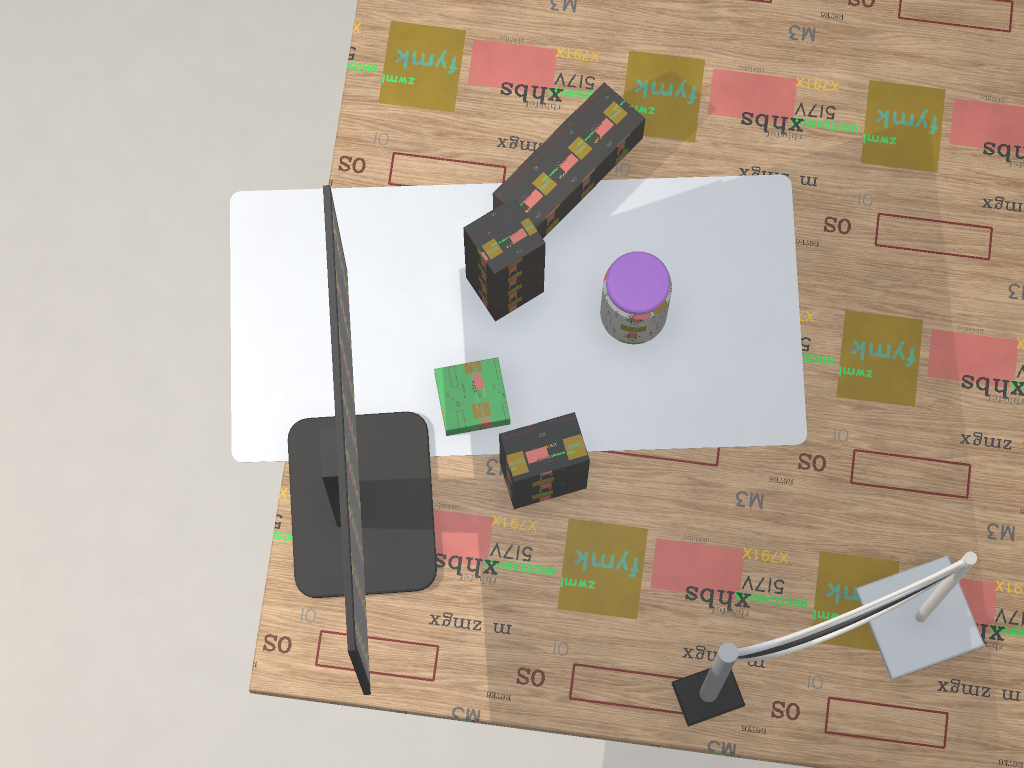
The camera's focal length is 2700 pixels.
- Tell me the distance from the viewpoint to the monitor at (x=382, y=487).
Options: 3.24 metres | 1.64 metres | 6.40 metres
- 3.24 metres
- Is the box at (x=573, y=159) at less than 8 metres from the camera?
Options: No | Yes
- Yes
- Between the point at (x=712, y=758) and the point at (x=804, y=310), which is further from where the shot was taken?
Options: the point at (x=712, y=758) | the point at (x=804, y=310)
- the point at (x=712, y=758)
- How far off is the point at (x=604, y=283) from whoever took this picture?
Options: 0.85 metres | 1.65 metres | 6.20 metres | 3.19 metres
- 3.19 metres
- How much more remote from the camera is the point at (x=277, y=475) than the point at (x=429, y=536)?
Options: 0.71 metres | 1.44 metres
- 0.71 metres
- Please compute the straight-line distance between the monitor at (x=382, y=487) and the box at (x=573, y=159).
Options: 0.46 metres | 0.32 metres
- 0.46 metres
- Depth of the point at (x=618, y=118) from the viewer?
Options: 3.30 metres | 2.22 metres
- 3.30 metres
